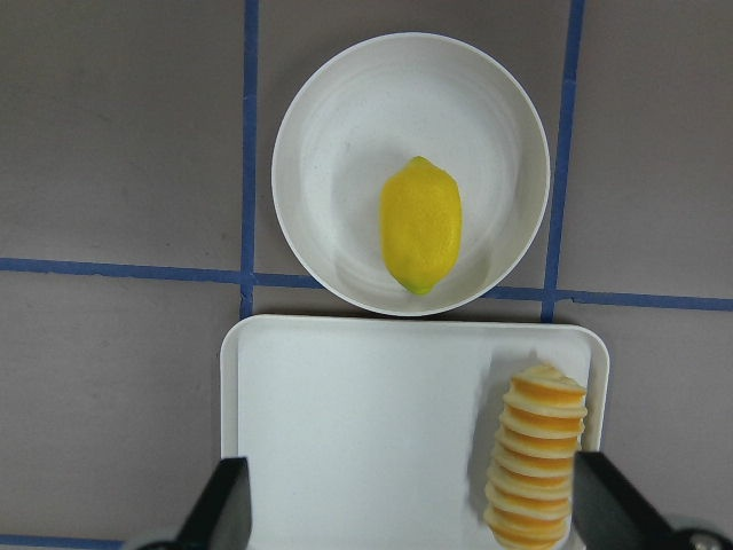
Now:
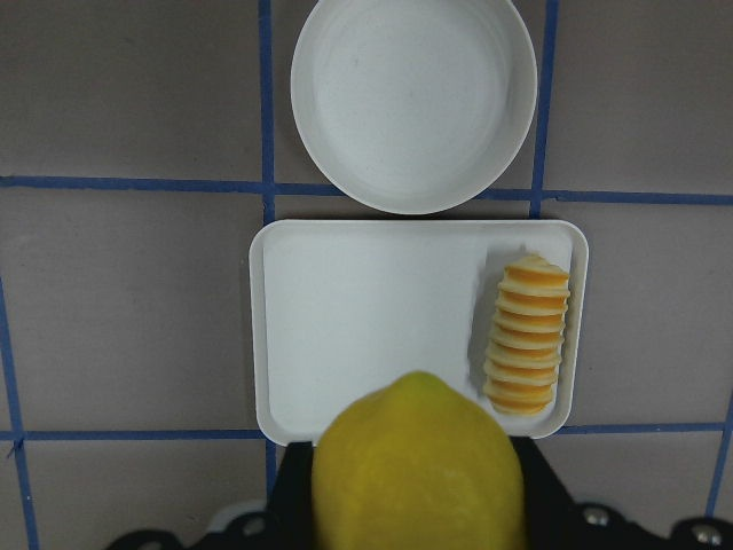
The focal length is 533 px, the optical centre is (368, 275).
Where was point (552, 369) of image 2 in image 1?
[565, 500]
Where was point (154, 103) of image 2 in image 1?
[126, 184]
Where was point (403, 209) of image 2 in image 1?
[396, 308]
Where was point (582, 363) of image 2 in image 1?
hidden
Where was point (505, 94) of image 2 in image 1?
[514, 185]
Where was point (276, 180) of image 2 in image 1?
[256, 270]
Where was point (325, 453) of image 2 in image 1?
out of view
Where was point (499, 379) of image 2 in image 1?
[502, 509]
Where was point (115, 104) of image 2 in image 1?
[84, 184]
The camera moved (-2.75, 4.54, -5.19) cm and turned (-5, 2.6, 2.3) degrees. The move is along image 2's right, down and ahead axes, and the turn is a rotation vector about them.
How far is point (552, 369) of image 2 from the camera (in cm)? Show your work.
In image 1: (565, 500)
Lens distortion: small
Without the rotation = (565, 500) rotated by (5, -2.6, -2.3) degrees = (540, 437)
Shift in y = 437 - 369 = 68 px
Pixels from centre = 437 - 275 = 162 px
Depth = (focal length * move down - pixels from centre * move ahead) / shift = (533 * 4.54 - 162 * (-5.19)) / 68 = (2419.82 - (-840.78)) / 68 = 3260.6 / 68 = 47.9 cm
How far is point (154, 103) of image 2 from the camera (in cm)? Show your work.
In image 1: (126, 184)
Lens distortion: small
Without the rotation = (126, 184) rotated by (5, -2.6, -2.3) degrees = (87, 143)
Shift in x = 87 - 154 = -67 px
Pixels from centre = 87 - 368 = -281 px
Depth = (focal length * move right - pixels from centre * move ahead) / shift = (533 * (-2.75) - (-281) * (-5.19)) / (-67) = (-1465.75 - 1458.39) / (-67) = -2924.14 / (-67) = 43.6 cm
